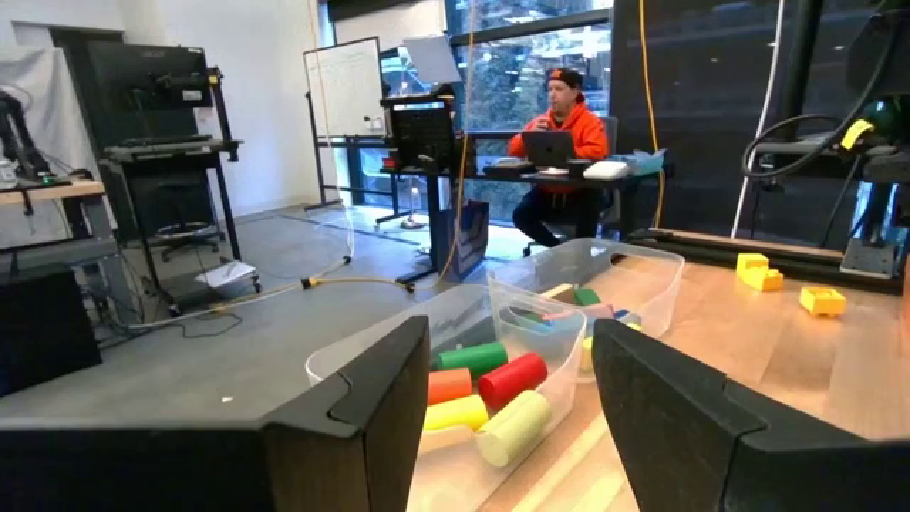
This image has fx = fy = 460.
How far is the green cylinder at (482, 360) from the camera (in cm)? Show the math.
True size ≈ 6.1 cm
Opposite edges: (439, 369), (506, 356)
Size in pixels = √((506 − 439)² + (369 − 356)²) = 68 px
Distance from the camera = focal length × true size / size in pixels = 460 × 6.1 / 68 = 41.3 cm
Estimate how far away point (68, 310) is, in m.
2.095
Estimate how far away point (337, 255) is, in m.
3.697
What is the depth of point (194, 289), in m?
2.865
